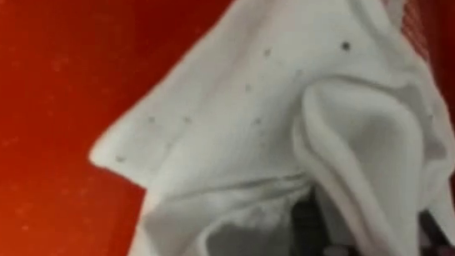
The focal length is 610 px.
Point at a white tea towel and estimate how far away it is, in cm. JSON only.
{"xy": [295, 105], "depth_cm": 14.9}
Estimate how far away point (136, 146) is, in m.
0.163
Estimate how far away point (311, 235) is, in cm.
14.1
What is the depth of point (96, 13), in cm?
15.4
